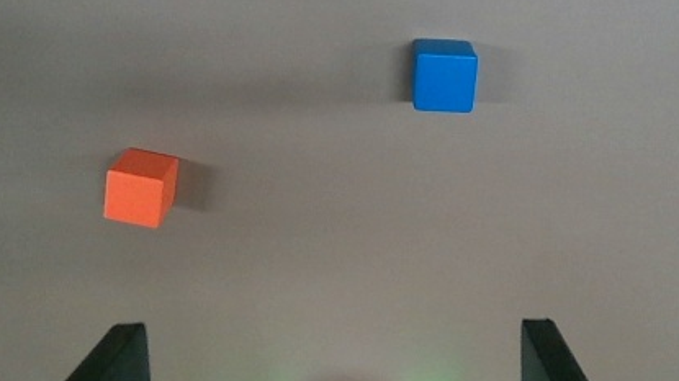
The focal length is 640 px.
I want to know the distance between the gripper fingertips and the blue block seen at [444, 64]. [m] The fingertips are 0.364 meters from the blue block seen at [444, 64].
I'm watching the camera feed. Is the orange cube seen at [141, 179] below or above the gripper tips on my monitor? The orange cube seen at [141, 179] appears above the gripper tips in the image.
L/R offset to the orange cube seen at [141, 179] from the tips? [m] 0.191 meters to the left, more or less.
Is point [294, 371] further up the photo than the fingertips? No.
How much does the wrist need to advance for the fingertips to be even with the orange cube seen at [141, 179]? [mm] Around 386 millimeters to go.
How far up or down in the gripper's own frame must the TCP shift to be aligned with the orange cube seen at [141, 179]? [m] The TCP, moving up or down in gripper coordinates to center on the orange cube seen at [141, 179], needs to go 0.053 meters down.
